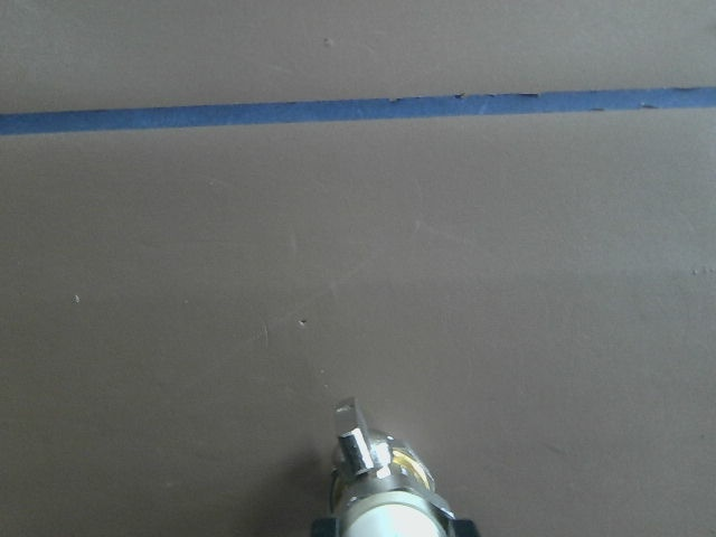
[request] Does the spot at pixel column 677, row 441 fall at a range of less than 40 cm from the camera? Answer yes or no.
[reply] yes
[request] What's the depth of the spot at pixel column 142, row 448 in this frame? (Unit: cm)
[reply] 23.1
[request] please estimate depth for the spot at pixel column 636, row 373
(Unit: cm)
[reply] 23.7
